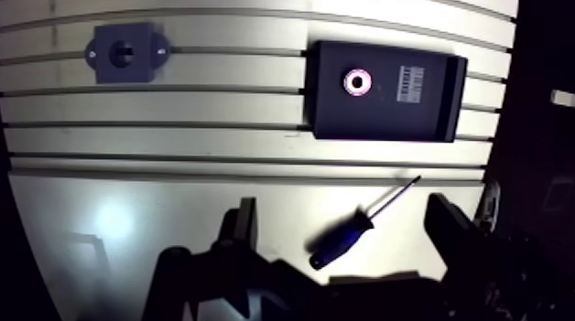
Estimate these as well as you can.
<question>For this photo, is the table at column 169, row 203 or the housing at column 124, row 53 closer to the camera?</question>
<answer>housing</answer>
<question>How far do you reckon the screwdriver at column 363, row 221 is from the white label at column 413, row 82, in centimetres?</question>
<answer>21.3</answer>
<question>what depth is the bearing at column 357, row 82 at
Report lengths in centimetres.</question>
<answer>44.5</answer>
